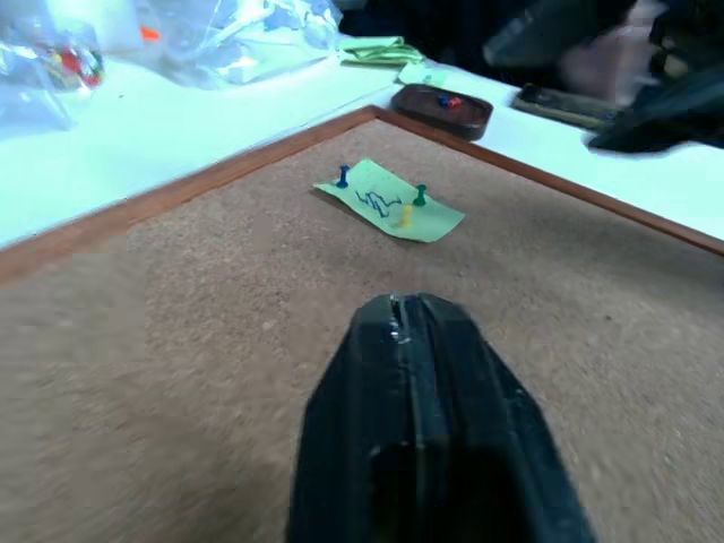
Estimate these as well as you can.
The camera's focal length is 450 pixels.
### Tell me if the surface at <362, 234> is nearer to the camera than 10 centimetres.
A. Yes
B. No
B

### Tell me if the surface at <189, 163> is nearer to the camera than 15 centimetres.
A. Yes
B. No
B

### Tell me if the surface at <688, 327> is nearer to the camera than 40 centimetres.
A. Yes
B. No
A

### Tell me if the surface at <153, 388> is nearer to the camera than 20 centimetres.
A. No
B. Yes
B

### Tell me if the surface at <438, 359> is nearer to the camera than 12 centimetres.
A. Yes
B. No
A

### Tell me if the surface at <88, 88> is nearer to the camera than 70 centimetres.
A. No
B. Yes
B

